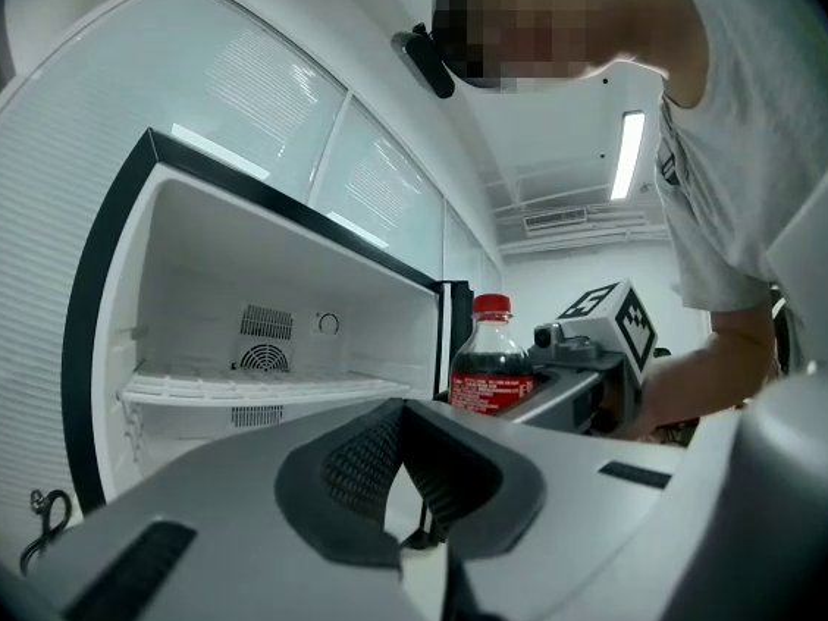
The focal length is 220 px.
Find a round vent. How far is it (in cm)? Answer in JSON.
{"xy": [266, 358], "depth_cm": 31.4}
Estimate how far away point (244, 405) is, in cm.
15.9
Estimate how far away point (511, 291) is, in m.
3.133
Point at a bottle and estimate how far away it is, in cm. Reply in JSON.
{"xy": [492, 370], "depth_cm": 13.5}
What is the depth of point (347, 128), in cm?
90.6
